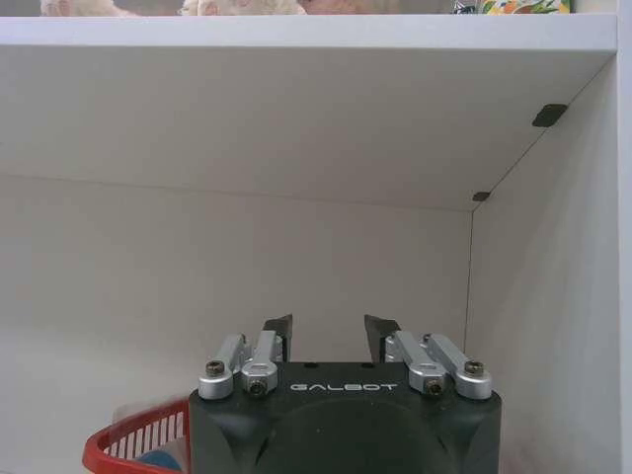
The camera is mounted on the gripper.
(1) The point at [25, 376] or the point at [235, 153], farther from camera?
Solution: The point at [25, 376]
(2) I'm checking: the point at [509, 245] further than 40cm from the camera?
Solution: No
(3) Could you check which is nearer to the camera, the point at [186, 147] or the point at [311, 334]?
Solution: The point at [186, 147]
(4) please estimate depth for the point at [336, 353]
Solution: 37.6cm
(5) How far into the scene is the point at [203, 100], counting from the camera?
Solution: 23.7cm
